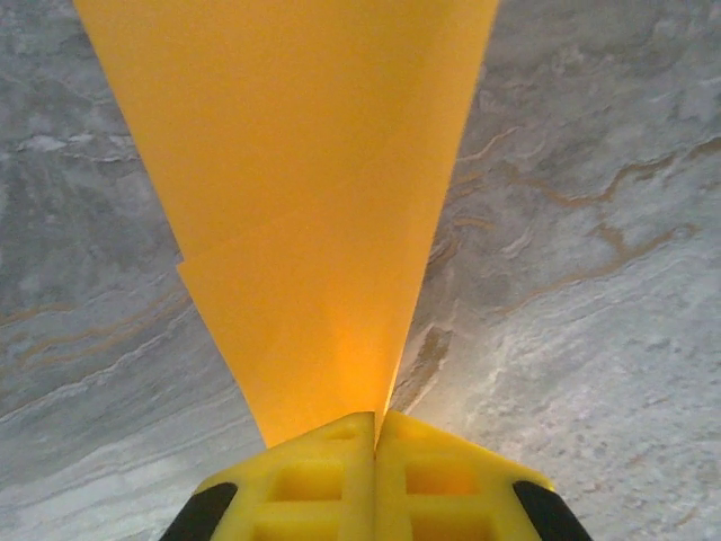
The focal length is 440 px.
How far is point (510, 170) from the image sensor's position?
97 millimetres

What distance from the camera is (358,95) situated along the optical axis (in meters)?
0.096

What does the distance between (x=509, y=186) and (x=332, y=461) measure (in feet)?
0.220

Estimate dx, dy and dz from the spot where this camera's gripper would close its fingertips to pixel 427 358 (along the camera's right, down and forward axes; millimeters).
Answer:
(12, -16, 4)

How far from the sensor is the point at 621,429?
0.097m

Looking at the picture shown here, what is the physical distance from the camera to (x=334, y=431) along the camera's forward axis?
80 millimetres

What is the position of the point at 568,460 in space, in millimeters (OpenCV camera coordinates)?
(45, 42, 97)

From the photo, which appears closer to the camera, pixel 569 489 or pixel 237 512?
pixel 237 512

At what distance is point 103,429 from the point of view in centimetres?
9.8

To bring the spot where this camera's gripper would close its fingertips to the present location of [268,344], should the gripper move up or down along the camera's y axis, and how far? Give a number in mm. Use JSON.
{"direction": "up", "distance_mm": 19}

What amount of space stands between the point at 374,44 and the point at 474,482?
0.087 meters

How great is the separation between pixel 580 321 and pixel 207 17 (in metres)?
0.104

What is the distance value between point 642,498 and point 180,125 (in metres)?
0.131

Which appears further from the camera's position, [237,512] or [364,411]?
[364,411]

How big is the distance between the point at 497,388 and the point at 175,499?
7.6 centimetres

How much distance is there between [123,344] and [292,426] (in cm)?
4.2

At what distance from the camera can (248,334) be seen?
0.317 ft

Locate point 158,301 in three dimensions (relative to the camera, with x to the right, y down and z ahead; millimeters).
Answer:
(-46, 7, 98)

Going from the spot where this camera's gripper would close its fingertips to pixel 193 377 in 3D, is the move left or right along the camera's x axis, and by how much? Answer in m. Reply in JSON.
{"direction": "left", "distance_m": 0.040}

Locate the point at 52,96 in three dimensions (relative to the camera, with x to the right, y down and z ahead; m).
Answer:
(-0.071, -0.039, 0.099)

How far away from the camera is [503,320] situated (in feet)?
0.318

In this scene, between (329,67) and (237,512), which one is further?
(329,67)

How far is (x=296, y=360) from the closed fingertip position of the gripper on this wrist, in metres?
0.023

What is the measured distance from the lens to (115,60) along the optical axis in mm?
98

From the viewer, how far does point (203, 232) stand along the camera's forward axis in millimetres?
98
